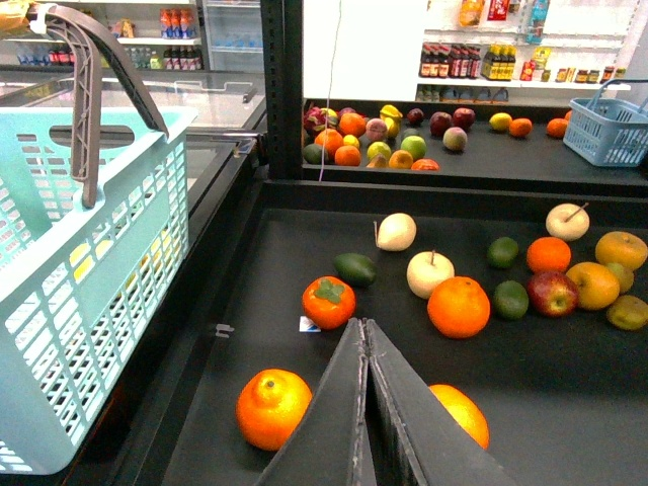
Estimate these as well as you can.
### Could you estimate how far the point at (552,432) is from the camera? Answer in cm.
53.3 centimeters

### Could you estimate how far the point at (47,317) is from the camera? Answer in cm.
25.6 centimeters

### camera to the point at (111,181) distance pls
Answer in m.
0.294 meters

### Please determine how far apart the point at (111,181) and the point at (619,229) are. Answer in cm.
112.5 centimeters

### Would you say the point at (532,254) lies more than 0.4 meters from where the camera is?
yes

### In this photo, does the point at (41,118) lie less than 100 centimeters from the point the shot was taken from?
yes

